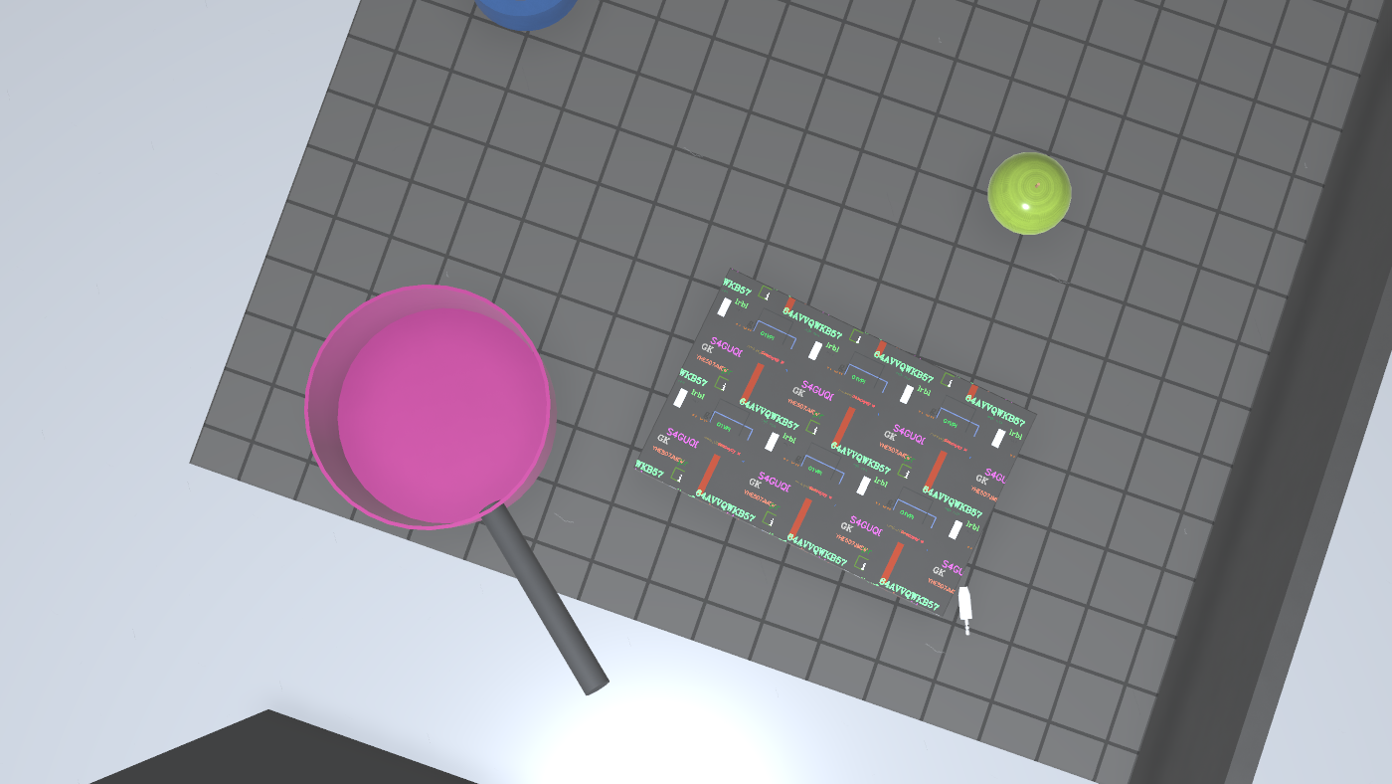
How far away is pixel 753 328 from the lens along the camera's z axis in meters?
1.580

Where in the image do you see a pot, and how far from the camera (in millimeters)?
(441,428), 1621 millimeters

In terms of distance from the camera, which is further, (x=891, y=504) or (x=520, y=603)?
(x=520, y=603)

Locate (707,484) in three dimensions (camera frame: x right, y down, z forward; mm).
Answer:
(10, 78, 1570)

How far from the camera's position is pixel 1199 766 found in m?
1.496

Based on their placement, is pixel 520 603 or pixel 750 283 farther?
pixel 520 603

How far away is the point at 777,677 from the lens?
2.421m

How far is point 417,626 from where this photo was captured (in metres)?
2.426

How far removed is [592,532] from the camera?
5.309 ft

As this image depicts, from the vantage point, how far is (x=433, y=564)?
7.978 feet

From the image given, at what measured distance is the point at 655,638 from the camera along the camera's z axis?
2.425 metres

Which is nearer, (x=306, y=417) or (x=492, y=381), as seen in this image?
(x=306, y=417)

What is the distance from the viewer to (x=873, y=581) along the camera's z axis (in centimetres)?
156.4

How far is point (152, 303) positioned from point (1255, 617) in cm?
154.4

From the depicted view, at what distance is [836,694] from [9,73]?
1.370m

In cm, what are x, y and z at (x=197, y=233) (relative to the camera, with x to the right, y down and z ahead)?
(-66.0, -21.0, 246.4)

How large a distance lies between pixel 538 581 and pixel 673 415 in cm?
19.0

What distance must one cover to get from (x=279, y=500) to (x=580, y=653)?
1069 mm
